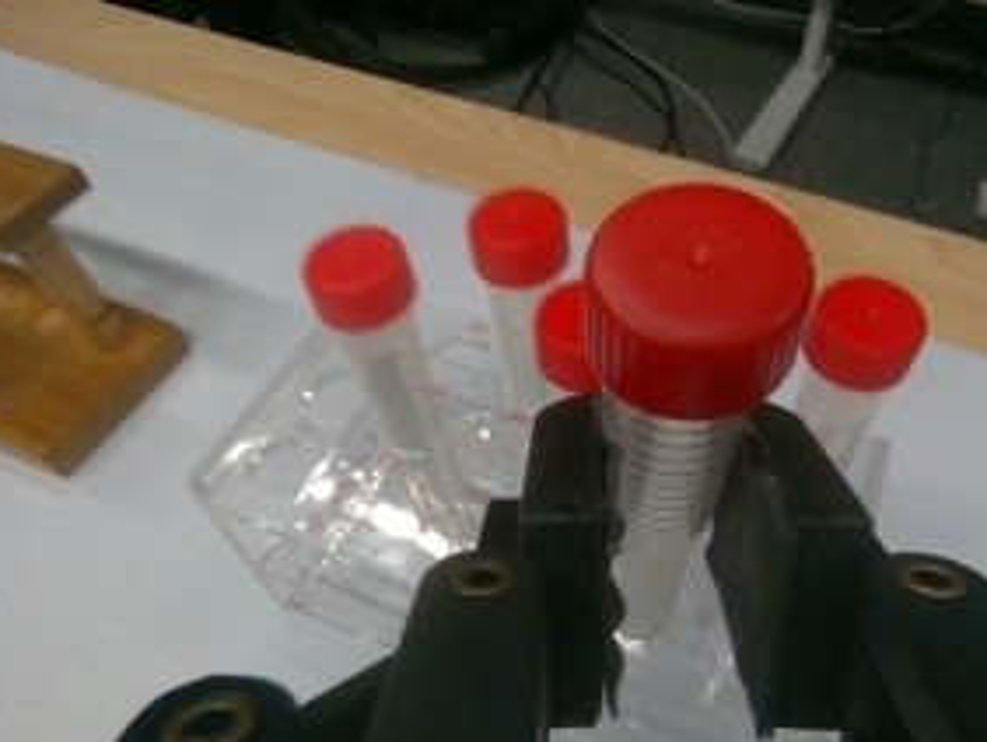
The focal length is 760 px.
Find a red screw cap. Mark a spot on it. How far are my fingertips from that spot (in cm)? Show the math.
Where the fingertips would meet: pixel (647, 463), depth ≈ 11.2 cm
Red screw cap: pixel (358, 271), depth ≈ 14.6 cm
Forward = object depth - fingertip depth = 14.6 - 11.2 = 3.4 cm
Right of the fingertips ≈ -5.3 cm
Down from the fingertips ≈ -3.5 cm
Total distance = √(forward² + right² + down²) = √(3.4² + (-5.3)² + (-3.5)²) = 7.2 cm
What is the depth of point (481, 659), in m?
0.06
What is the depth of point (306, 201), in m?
0.36
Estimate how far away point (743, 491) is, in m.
0.09
